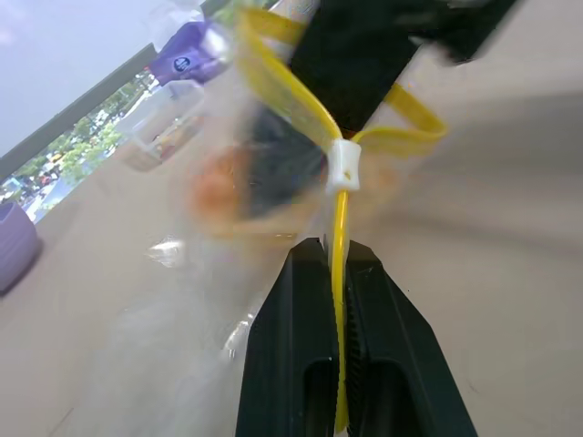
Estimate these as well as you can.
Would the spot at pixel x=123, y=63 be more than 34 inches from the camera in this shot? No.
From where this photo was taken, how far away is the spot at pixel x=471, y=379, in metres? 0.101 metres.
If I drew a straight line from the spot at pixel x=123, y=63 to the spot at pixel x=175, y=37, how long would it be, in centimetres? 25.3 centimetres.
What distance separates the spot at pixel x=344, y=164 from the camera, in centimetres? 8.5 centimetres.
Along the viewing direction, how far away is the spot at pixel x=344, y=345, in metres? 0.068 metres.
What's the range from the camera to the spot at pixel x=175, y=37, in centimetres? 50.0 centimetres.
